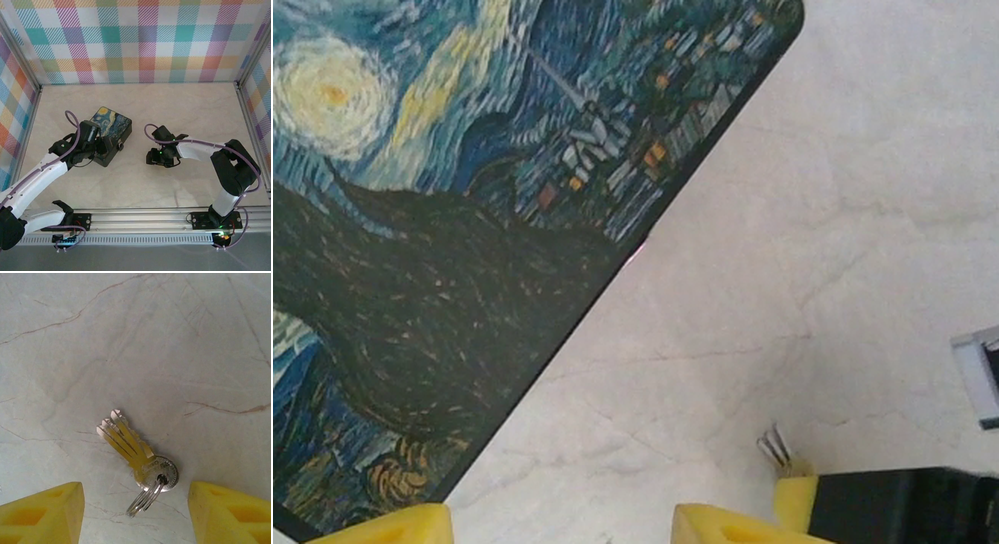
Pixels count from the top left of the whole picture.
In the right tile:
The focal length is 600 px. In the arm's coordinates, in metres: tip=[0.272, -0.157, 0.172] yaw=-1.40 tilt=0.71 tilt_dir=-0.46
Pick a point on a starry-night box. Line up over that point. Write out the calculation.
Starry-night box: pixel (386, 171)
Where the gripper would land: (441, 468)
Gap right in the picture ≈ -0.016 m
Gap up in the picture ≈ 0.076 m
Picture right, in the arm's axes = (cos(yaw), sin(yaw)) = (cos(-1.40), sin(-1.40)) = (0.170, -0.985)
Picture up, in the arm's axes = (-sin(yaw), cos(yaw)) = (0.985, 0.170)
Move = gap right * picture right + gap up * picture up = -0.016 * (0.170, -0.985) + 0.076 * (0.985, 0.170) = (0.072, 0.029) m
New position = tip + move = (0.272, -0.157) + (0.072, 0.029) = (0.344, -0.128) m
Distance to move = sqrt(0.072^2 + 0.029^2) = 0.078 m
Already lined up (within 0.02 m)? 0.078 >= 0.02, so no
